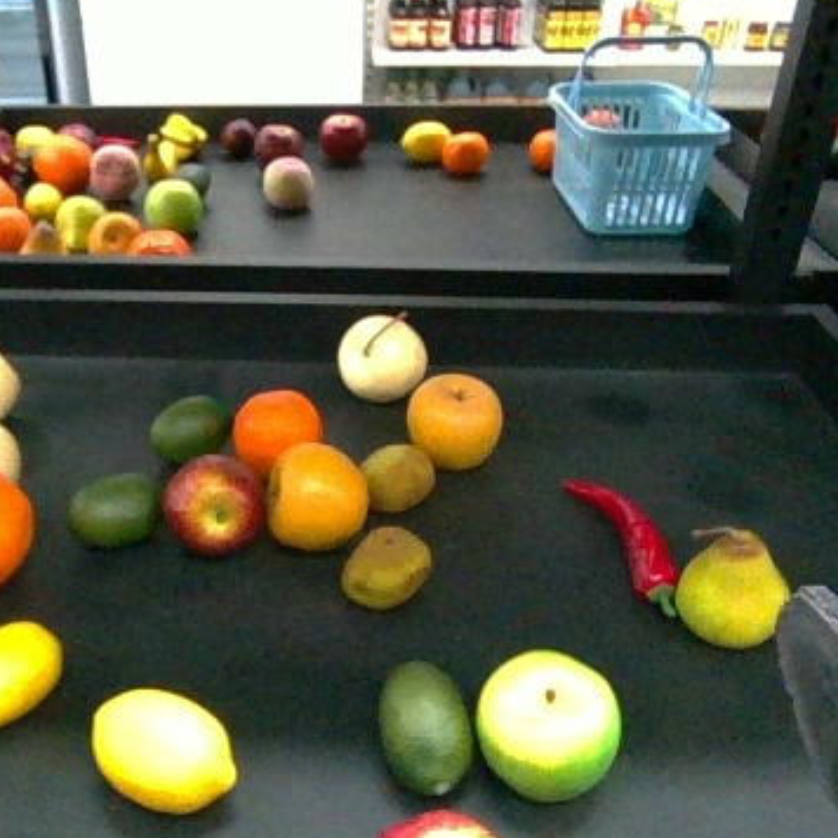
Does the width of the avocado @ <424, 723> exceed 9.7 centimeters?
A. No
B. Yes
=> A. No
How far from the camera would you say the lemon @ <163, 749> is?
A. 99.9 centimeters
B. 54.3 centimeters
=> B. 54.3 centimeters
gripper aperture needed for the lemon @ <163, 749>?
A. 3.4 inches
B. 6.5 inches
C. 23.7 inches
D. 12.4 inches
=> A. 3.4 inches
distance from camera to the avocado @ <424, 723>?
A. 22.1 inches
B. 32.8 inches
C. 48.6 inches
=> A. 22.1 inches
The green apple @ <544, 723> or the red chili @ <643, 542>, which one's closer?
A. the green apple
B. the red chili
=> A. the green apple
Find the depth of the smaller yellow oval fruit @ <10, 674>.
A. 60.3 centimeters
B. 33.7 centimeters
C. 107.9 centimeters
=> A. 60.3 centimeters
